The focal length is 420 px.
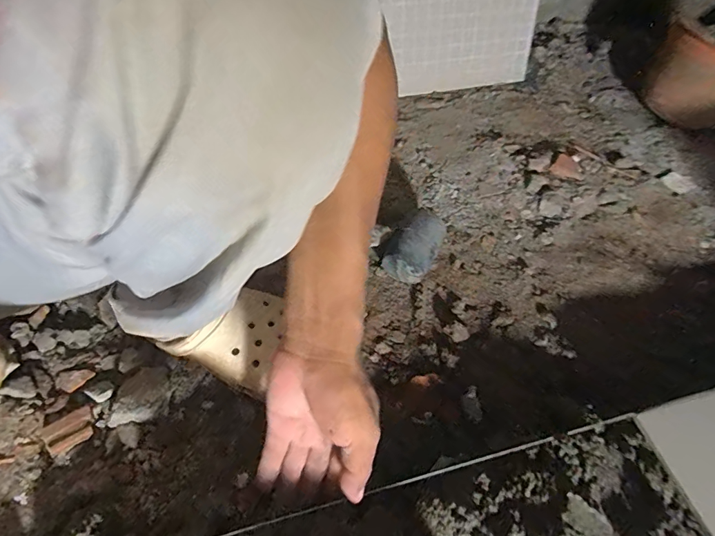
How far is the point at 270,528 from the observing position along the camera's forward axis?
337 mm

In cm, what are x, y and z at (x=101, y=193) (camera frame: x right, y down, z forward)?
(-9.2, -2.7, 14.9)

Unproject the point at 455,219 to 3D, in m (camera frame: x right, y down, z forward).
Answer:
(0.150, -0.074, 0.635)

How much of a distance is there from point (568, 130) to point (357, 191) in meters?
0.621

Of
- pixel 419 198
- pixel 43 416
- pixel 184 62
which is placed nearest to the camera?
pixel 184 62

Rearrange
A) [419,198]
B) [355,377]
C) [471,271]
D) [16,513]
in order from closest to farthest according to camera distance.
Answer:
[355,377], [16,513], [471,271], [419,198]

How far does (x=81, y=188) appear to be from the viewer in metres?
0.145

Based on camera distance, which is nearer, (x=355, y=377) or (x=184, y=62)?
(x=184, y=62)

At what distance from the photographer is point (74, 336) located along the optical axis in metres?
0.477

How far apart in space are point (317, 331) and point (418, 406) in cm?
21.1

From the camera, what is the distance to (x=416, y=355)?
491 millimetres

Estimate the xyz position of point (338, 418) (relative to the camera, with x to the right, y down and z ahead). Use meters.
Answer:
(-0.013, 0.104, 0.289)

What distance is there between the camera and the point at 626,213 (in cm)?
64.6

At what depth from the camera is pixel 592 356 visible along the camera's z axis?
48.9cm

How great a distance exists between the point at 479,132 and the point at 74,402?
71.0 cm

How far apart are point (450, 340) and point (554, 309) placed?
0.153 m

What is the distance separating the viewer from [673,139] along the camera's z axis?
2.404ft

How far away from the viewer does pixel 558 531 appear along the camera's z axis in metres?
0.336

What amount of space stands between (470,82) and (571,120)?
0.204 meters

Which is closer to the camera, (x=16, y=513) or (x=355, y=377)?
(x=355, y=377)

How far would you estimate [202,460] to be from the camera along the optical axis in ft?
1.384

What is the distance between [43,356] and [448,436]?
44.8 centimetres

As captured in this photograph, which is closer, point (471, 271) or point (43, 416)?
point (43, 416)
